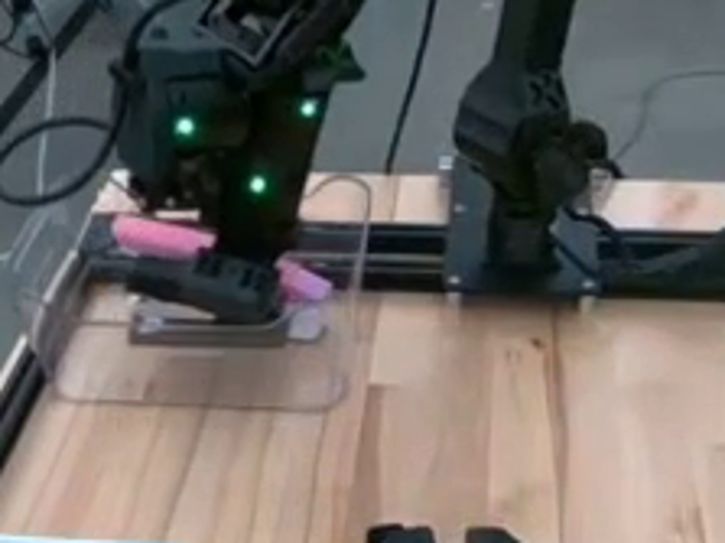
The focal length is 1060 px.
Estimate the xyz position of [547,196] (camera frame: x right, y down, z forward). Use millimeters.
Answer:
(142, -55, 823)

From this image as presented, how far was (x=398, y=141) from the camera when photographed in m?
2.893

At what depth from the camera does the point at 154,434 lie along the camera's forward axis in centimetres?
75.8

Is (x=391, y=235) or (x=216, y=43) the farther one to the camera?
(x=391, y=235)

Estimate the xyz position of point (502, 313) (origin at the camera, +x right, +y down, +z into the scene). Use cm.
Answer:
(11.3, 3.6, 85.7)

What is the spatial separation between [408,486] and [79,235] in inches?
15.59

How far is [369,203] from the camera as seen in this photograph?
0.986 meters

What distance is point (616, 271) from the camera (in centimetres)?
86.6

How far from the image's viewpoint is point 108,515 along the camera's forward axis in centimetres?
69.4

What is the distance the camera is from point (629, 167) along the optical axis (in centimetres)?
266.8

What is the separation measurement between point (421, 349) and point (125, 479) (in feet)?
0.818

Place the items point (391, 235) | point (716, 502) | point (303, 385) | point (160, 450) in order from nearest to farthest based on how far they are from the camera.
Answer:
point (716, 502) < point (160, 450) < point (303, 385) < point (391, 235)

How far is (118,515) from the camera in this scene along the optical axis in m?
0.693

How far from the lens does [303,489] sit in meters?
0.707

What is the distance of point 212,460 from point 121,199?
34.7 centimetres

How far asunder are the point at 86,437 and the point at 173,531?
4.71 inches

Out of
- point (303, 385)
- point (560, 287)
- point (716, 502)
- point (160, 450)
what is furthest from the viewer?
point (560, 287)

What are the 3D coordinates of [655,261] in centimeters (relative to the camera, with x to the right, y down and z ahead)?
(23.7, -0.6, 86.3)

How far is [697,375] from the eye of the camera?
2.582 feet

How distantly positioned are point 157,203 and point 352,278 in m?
0.237

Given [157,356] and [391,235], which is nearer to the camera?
[157,356]

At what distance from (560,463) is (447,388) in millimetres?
110
